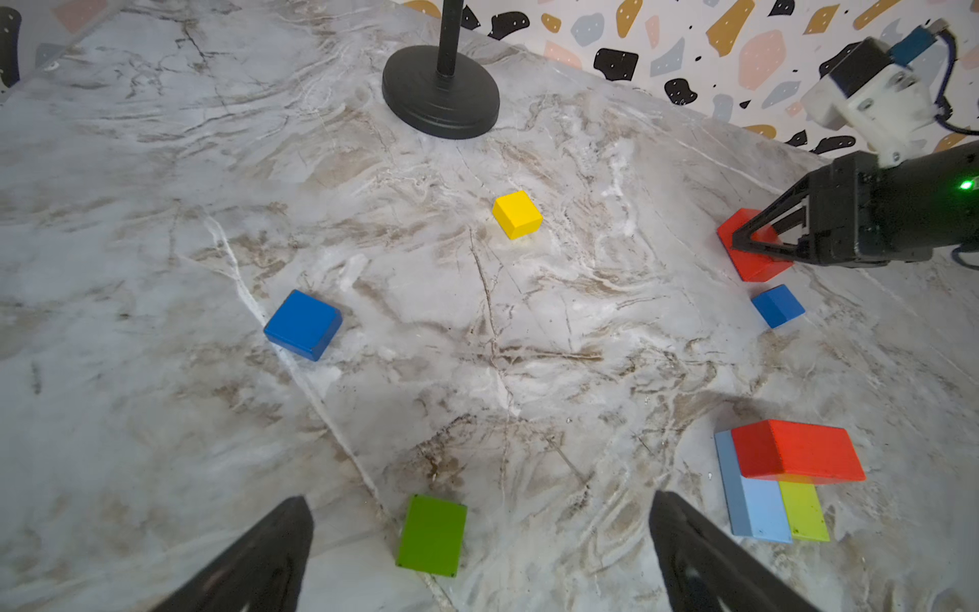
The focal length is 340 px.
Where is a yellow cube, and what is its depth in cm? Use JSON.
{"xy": [518, 215], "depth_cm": 27.8}
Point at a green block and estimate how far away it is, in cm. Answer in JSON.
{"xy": [430, 551], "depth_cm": 16.6}
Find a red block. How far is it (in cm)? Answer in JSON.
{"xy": [787, 451], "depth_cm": 20.2}
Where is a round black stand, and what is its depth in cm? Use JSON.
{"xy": [440, 90], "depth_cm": 31.9}
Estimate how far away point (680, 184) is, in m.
0.377
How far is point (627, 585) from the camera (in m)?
0.193
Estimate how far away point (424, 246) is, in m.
0.262
